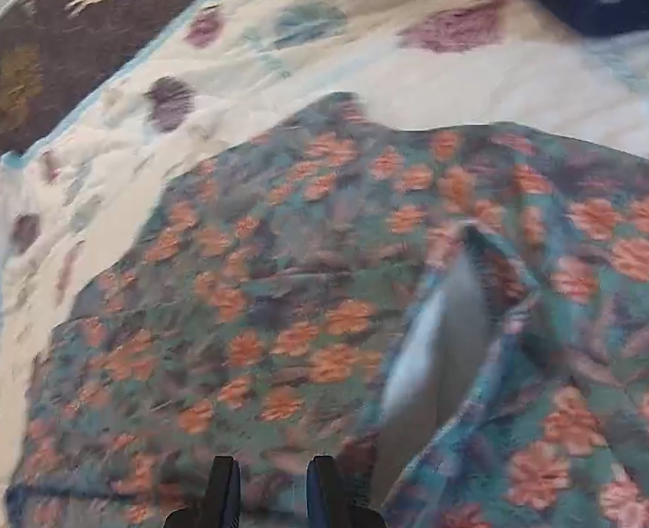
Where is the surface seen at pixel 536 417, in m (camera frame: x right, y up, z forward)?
(0.063, -0.042, 0.124)

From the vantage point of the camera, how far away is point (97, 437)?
256 millimetres

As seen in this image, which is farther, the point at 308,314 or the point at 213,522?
the point at 308,314

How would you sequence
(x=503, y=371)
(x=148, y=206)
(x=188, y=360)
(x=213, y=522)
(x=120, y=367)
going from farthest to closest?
(x=148, y=206) → (x=120, y=367) → (x=188, y=360) → (x=503, y=371) → (x=213, y=522)

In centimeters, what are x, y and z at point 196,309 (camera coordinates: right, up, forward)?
(-7.4, -2.6, 26.8)

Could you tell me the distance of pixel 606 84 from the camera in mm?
197

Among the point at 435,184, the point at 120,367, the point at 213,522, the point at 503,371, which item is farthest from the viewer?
the point at 120,367

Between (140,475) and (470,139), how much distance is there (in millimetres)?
232

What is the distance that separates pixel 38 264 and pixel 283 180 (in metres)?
0.815

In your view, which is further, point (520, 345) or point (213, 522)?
point (520, 345)

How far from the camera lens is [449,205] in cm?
19.8

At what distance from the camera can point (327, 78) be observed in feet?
1.135

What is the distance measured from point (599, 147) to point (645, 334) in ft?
0.289

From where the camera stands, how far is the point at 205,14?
2.312ft

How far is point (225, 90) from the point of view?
644mm

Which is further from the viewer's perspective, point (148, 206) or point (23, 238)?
point (23, 238)

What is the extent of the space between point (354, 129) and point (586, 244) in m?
0.165

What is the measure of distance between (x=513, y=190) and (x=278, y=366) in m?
0.124

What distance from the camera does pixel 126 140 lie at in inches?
30.40

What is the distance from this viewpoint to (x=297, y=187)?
0.278 meters

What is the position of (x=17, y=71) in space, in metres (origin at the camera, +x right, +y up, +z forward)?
(-0.788, 0.565, 1.001)

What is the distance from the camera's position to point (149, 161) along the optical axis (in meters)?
0.543

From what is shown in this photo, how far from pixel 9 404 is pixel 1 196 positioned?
571 mm
